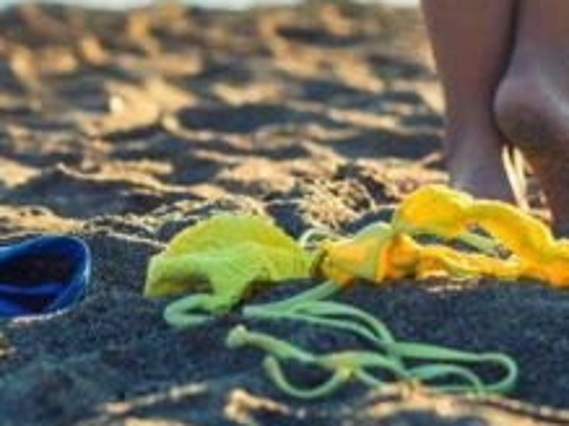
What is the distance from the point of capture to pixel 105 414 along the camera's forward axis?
7.66 ft

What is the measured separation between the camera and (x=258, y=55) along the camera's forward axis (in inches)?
240

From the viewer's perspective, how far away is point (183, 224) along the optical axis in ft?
11.2

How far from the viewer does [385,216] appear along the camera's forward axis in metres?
3.45

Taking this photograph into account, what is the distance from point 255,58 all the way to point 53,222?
2520mm

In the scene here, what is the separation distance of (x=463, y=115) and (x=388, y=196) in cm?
36

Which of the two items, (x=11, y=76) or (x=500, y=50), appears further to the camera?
(x=11, y=76)

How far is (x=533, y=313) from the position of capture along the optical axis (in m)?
2.65

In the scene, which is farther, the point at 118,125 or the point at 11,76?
the point at 11,76

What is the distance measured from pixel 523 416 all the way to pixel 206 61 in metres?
3.83

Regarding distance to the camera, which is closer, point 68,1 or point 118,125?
point 118,125

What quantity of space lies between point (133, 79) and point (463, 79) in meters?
2.43

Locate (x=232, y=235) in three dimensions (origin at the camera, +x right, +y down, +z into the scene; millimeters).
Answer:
(-70, 30, 2874)

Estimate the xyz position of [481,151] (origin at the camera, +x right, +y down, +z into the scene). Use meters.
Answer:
(0.31, -0.10, 3.37)

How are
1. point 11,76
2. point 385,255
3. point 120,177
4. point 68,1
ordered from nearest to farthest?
point 385,255 → point 120,177 → point 11,76 → point 68,1

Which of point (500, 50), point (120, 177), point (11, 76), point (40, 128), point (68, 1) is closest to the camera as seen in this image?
point (500, 50)

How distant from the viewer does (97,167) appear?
412 centimetres

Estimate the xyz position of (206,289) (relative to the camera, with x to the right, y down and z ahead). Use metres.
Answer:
(-0.10, 0.10, 2.84)

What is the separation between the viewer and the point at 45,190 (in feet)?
12.8

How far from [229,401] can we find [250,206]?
1222 millimetres

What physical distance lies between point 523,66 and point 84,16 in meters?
4.00

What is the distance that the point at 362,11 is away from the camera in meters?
7.17

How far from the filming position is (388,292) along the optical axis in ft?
8.97
